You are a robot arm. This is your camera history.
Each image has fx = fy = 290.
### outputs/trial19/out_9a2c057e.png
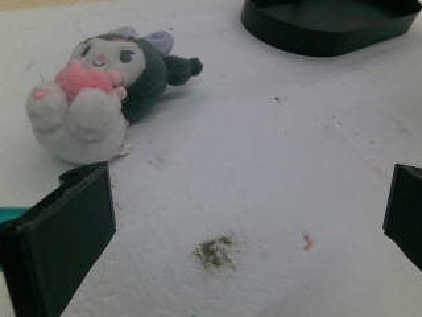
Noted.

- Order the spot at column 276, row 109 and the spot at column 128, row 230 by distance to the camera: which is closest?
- Looks like the spot at column 128, row 230.
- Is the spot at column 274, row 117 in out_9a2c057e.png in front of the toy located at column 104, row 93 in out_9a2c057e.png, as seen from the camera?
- No.
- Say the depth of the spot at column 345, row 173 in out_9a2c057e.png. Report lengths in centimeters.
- 21.0 cm, roughly.
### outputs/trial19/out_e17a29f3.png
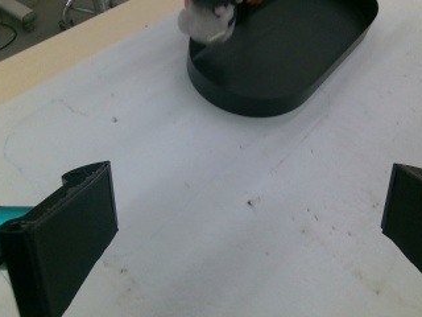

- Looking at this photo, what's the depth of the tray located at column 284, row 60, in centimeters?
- 34.5 cm or so.
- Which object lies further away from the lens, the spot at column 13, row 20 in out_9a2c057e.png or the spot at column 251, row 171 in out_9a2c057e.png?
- The spot at column 13, row 20 in out_9a2c057e.png is the more distant one.
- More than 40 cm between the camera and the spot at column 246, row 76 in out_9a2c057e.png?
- No.
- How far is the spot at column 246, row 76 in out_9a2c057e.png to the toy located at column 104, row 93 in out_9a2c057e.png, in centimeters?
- About 15.7 cm.
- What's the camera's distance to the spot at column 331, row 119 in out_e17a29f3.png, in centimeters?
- The camera is 30.3 cm from the spot at column 331, row 119 in out_e17a29f3.png.
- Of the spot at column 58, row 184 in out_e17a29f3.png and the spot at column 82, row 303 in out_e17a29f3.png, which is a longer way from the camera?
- It's the spot at column 58, row 184 in out_e17a29f3.png.
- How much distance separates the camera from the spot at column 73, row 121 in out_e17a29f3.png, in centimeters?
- Roughly 28.4 cm from the viewpoint.
